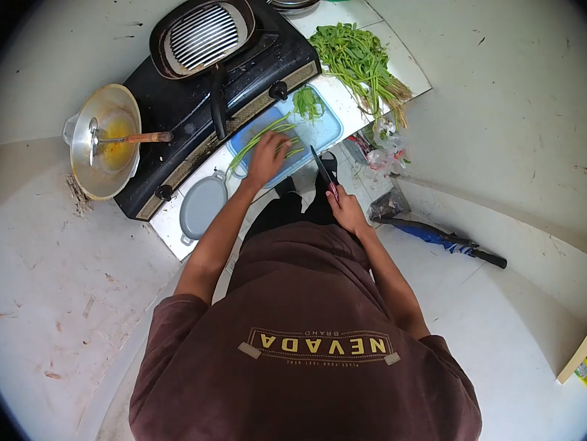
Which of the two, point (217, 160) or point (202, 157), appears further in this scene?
point (217, 160)

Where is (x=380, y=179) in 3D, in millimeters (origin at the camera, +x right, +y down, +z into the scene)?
(620, -297, 1523)

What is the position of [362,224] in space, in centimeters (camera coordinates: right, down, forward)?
(17.2, 0.8, 55.1)

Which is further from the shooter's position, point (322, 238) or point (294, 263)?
point (322, 238)

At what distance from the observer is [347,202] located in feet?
1.841

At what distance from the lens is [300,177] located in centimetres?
148.1

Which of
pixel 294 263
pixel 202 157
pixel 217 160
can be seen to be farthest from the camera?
pixel 217 160

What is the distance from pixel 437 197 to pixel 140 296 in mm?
1307

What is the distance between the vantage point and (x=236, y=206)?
1.566 ft

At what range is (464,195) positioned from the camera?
768 mm

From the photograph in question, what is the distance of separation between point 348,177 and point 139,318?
1.411 metres

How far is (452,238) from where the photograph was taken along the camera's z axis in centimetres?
88.3

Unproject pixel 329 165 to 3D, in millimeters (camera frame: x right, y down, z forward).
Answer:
(226, -347, 1392)

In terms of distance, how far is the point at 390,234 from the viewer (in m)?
1.409

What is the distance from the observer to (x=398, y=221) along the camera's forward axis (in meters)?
1.305

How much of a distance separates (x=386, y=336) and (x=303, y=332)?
103mm

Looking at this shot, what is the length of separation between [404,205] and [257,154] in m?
1.383

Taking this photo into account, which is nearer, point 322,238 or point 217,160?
point 322,238

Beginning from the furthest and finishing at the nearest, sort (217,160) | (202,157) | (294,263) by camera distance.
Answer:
(217,160) → (202,157) → (294,263)

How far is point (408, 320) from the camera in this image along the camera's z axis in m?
0.358

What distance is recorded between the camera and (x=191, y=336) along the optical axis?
221mm

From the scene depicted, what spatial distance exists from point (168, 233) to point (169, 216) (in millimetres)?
62

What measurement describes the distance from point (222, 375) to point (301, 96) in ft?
2.128
